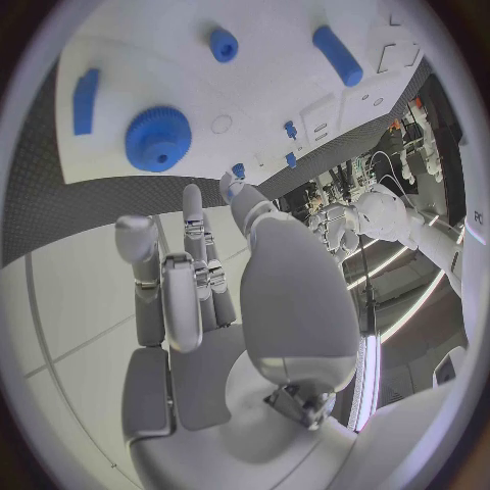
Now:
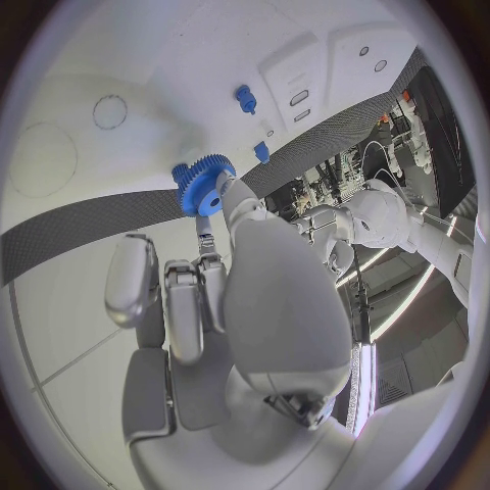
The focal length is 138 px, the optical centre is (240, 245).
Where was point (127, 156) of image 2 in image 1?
[213, 152]
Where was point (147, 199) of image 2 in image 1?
[205, 186]
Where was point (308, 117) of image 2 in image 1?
[325, 137]
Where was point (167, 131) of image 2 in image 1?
[243, 142]
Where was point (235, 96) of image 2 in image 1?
[284, 127]
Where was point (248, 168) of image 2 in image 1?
[277, 170]
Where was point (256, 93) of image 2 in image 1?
[296, 126]
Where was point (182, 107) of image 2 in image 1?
[256, 130]
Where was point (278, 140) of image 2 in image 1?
[304, 152]
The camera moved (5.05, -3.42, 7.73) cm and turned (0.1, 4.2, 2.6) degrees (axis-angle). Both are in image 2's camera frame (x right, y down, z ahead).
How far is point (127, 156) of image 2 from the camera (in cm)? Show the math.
Match in image 1: (213, 152)
Lens distortion: too large to triangulate
Depth by eye: about 9.2 cm
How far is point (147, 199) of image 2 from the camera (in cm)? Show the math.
Match in image 1: (205, 186)
Lens distortion: too large to triangulate
Depth by eye: about 18.3 cm
